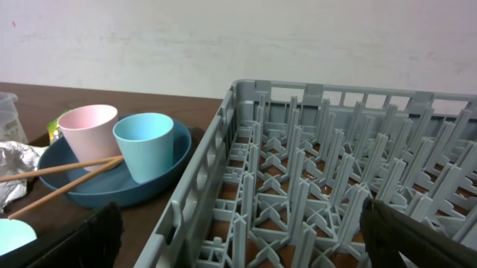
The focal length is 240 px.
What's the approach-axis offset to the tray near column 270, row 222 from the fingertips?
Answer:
14.5 centimetres in the pointing direction.
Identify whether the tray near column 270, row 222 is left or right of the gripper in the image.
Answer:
Right, no doubt.
